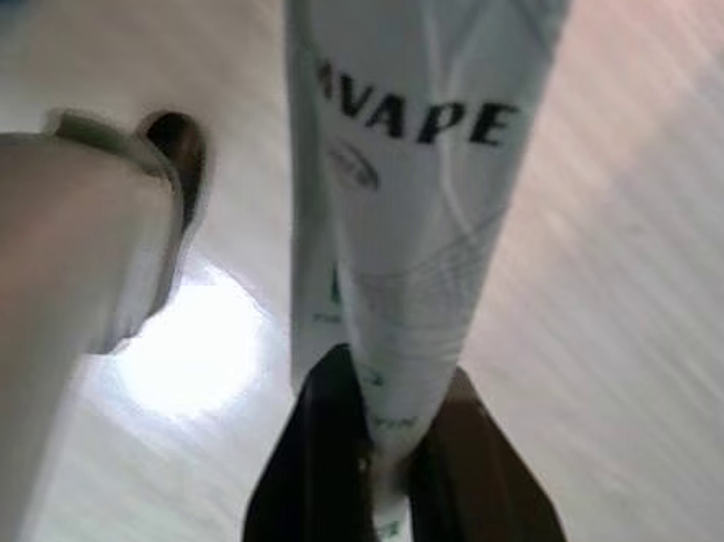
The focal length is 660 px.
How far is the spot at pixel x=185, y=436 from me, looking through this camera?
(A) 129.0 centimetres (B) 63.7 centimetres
B
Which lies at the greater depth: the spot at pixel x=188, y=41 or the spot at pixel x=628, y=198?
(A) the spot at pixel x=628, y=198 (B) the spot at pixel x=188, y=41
A
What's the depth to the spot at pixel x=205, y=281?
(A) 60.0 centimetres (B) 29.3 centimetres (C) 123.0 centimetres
A
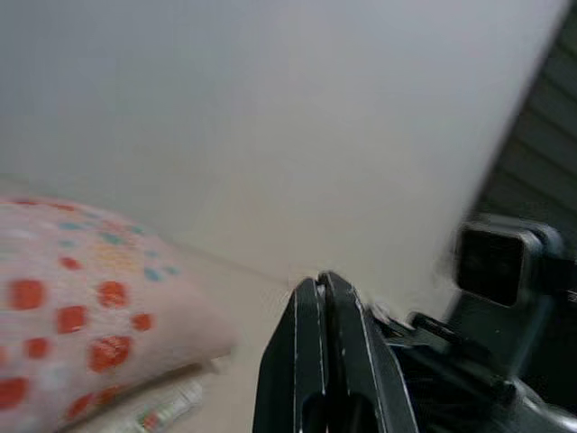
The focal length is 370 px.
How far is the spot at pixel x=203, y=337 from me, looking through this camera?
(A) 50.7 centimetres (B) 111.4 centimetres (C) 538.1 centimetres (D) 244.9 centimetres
A
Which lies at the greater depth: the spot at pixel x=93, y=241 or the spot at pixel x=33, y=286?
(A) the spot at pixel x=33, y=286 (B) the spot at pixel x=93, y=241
B
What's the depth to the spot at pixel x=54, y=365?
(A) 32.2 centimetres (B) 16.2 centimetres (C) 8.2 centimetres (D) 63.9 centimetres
A
